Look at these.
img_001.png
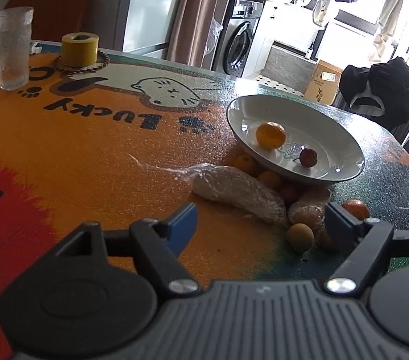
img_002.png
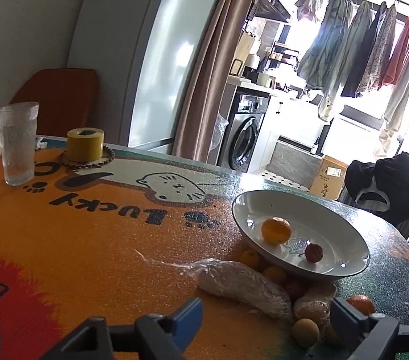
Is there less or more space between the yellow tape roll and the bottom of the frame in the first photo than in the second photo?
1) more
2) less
1) more
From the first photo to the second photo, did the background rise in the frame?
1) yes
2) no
2) no
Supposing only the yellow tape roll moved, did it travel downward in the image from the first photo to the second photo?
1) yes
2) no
1) yes
